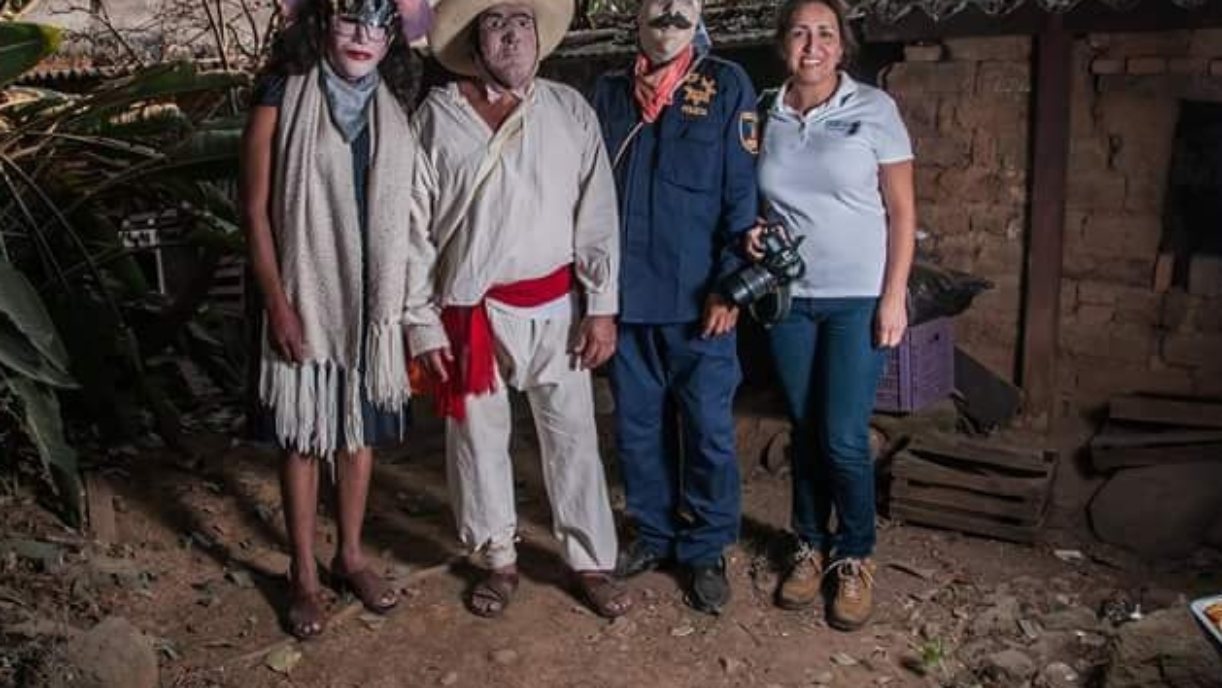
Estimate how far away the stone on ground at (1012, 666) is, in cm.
338.5
